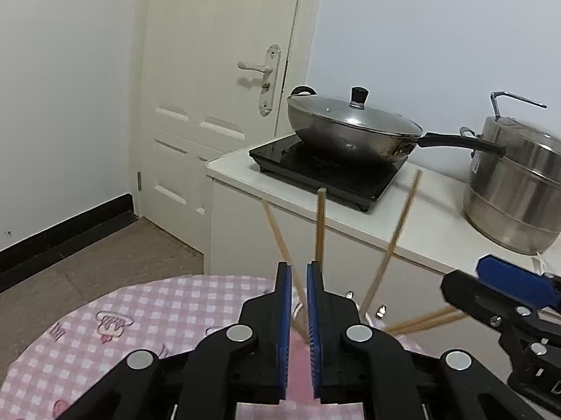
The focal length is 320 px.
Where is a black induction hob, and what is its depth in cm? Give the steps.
Location: (358, 186)
Edges: (249, 154), (387, 186)
Size in the image = sqrt((387 - 249)^2 + (186 - 154)^2) = 142 px
Actual size ≈ 28.0 cm
Distance from the camera = focal length * actual size / size in the image = 320 * 28.0 / 142 = 63.1 cm
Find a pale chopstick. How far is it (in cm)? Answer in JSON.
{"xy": [401, 223], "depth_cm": 55.8}
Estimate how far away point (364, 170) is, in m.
0.668
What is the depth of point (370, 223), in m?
0.553
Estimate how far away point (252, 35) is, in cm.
102.8
